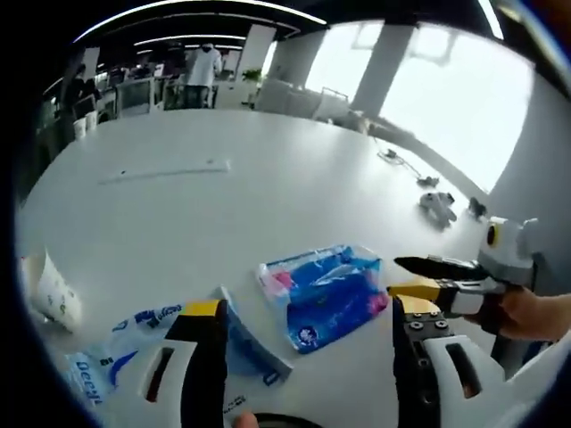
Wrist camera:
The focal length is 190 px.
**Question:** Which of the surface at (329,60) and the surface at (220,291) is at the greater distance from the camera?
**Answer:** The surface at (329,60).

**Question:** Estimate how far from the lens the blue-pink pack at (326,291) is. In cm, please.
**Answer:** 17.6 centimetres.

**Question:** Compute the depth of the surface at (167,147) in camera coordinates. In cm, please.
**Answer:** 34.6 centimetres.

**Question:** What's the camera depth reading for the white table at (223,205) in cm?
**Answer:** 26.5 centimetres.

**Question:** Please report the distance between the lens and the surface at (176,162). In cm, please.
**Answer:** 31.1 centimetres.

